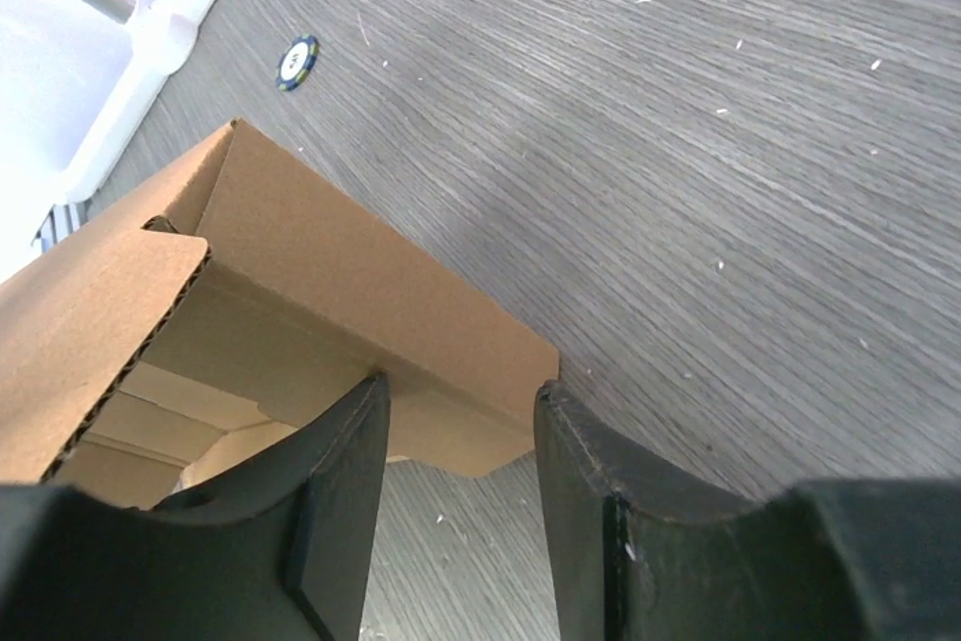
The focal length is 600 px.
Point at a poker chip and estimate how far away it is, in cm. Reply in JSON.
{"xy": [295, 61], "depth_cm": 38.7}
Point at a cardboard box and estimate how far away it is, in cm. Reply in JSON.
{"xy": [195, 324], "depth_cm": 12.3}
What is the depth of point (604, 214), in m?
0.212
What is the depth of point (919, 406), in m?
0.142
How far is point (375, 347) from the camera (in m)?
0.137
